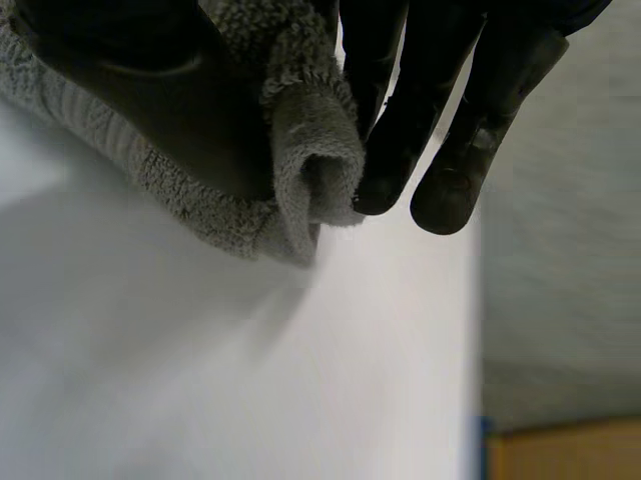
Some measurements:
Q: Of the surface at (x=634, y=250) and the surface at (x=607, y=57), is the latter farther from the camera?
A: No.
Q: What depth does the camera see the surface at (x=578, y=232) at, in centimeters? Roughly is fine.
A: That's 59 cm.
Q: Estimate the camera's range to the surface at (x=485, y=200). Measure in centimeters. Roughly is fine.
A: 61 cm, roughly.
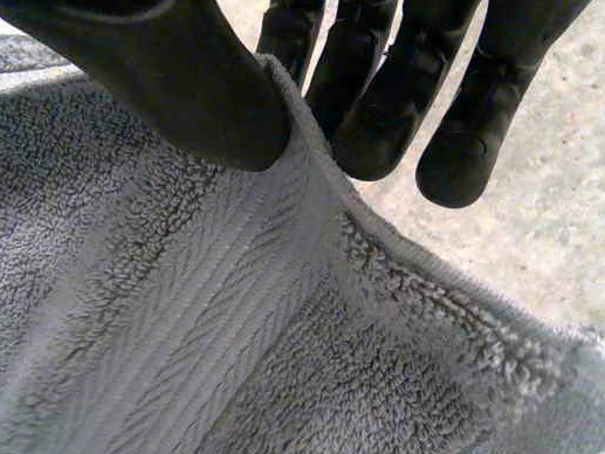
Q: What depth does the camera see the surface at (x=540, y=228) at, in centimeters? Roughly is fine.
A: That's 52 cm.
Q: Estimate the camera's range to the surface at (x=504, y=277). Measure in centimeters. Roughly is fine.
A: 55 cm, roughly.
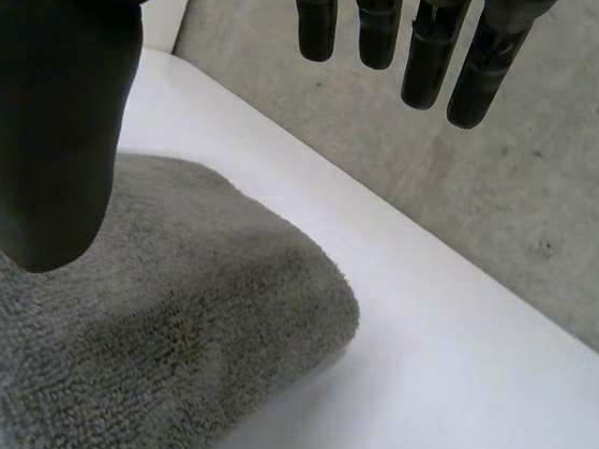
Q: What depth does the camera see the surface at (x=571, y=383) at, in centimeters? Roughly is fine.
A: That's 44 cm.
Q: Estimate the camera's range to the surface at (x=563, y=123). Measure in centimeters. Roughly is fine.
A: 52 cm, roughly.
